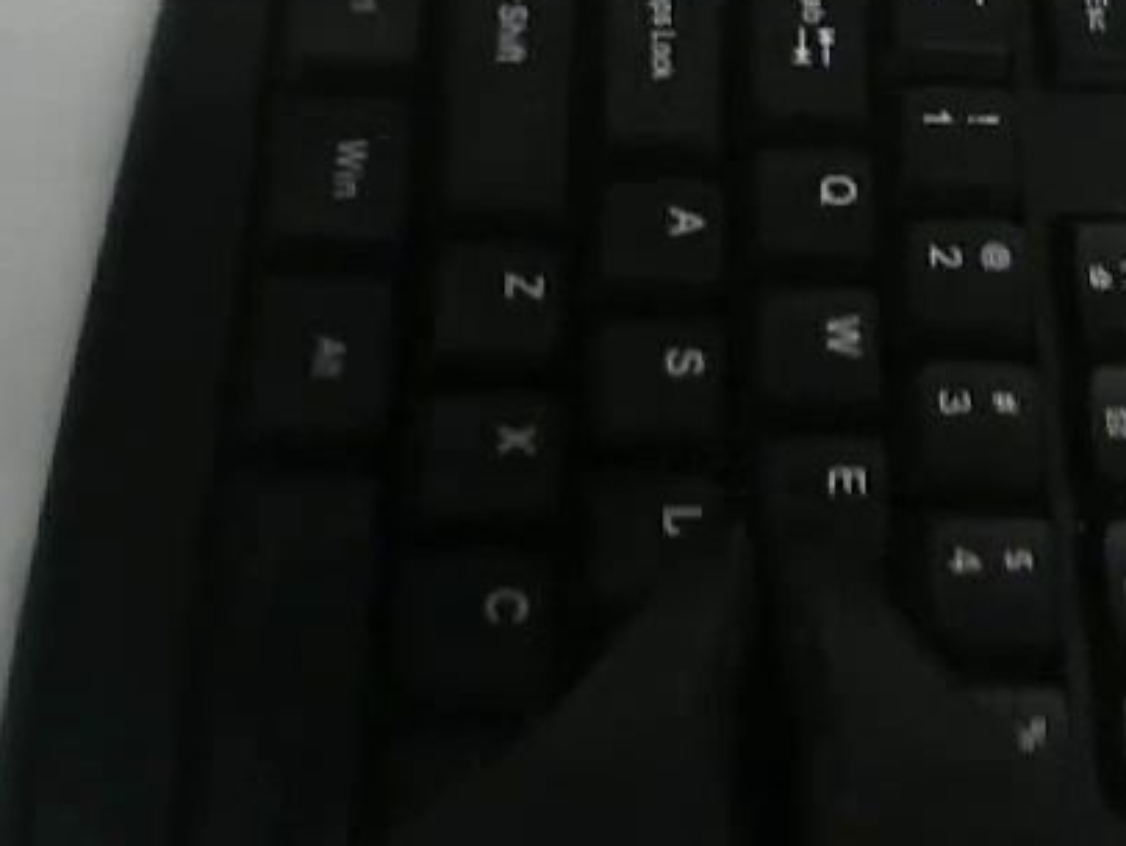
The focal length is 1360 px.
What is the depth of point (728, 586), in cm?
10.0
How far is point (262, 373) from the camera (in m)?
0.15
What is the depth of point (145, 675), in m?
0.14
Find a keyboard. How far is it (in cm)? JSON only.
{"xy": [553, 251], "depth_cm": 16.2}
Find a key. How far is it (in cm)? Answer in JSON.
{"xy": [508, 81], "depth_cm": 16.8}
